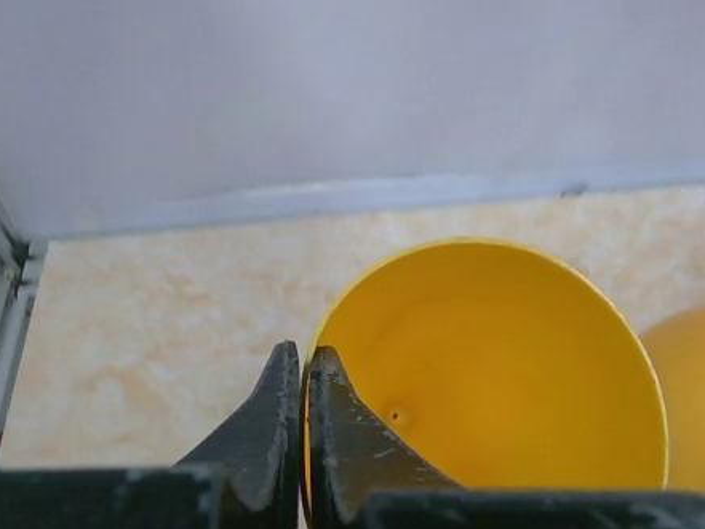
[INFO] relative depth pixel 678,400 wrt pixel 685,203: -292 millimetres.
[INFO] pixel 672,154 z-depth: 607 millimetres.
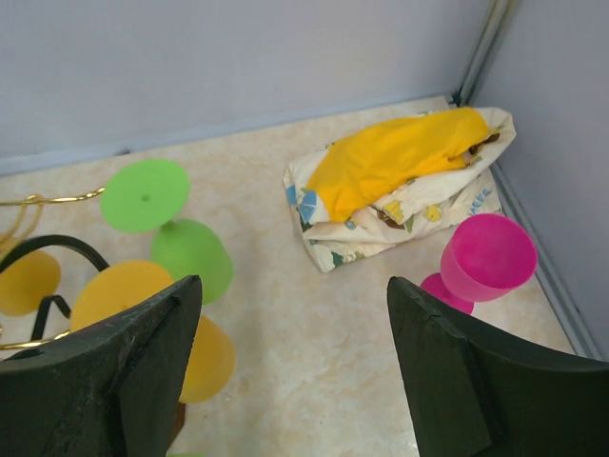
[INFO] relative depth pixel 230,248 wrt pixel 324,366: 84 millimetres.
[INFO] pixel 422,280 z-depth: 530 millimetres.
